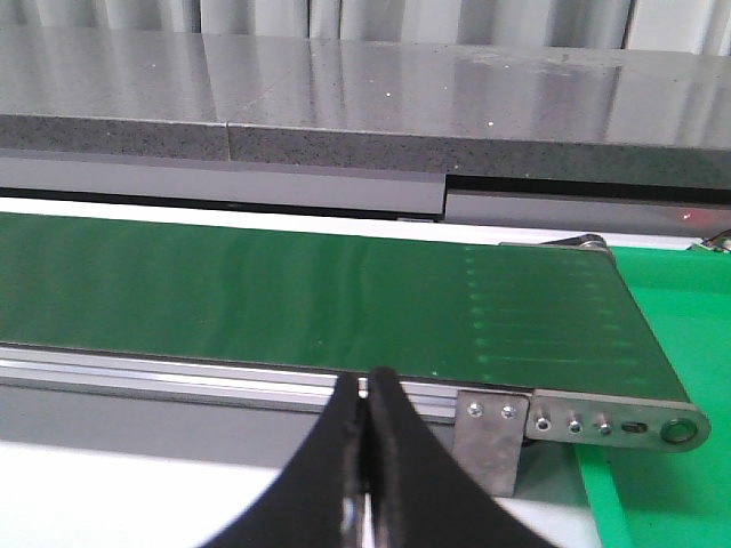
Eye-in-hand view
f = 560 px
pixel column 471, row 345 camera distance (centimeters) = 29.9
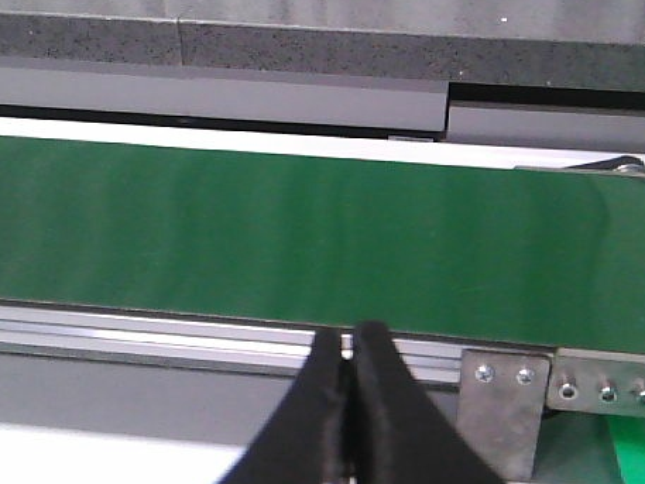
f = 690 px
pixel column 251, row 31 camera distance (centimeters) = 54.3
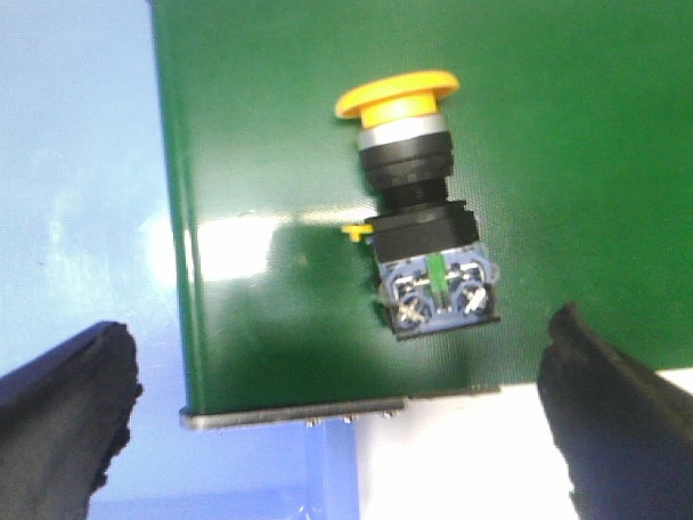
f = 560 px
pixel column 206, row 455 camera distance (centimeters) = 26.7
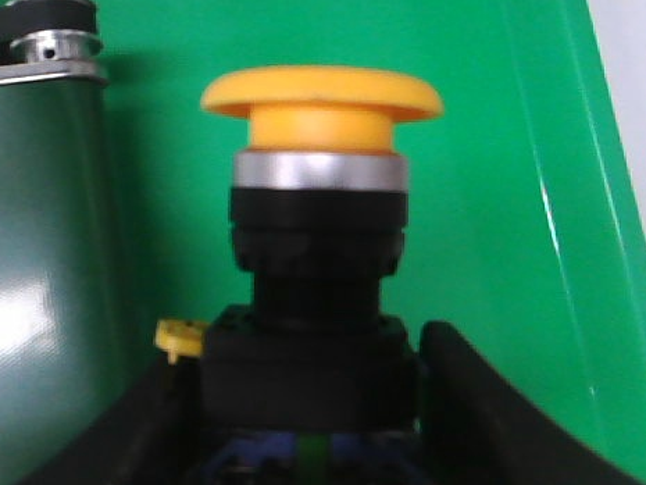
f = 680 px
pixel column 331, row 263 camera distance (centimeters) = 9.3
